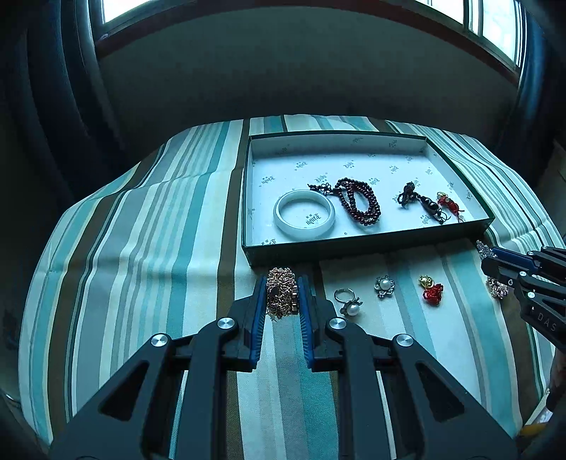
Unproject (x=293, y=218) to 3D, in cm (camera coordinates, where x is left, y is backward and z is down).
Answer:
(-1.2, -24.6, -1.3)

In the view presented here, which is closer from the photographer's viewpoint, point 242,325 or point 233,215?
point 242,325

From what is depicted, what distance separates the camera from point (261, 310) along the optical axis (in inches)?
3.68

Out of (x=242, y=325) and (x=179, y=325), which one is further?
(x=179, y=325)

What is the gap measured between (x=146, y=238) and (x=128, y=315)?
4.00 inches

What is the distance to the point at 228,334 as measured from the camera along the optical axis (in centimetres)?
7.3

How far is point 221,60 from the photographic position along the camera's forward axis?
512 millimetres

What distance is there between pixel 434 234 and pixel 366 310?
0.114m

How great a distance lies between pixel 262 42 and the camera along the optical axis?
18.99 inches

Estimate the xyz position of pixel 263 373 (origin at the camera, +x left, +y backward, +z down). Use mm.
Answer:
(15, -144, 114)

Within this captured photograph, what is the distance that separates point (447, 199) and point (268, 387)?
316 millimetres

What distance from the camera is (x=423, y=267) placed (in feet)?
0.643

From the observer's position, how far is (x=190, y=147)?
41.0cm

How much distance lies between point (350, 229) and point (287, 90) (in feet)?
1.995

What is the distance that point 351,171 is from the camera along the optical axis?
30.1 cm

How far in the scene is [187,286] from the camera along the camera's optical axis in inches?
7.66

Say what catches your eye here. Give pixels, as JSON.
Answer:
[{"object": "bunched gold chain", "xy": [280, 293]}]

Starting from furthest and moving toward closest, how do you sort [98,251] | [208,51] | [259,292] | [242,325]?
[208,51] → [98,251] → [259,292] → [242,325]
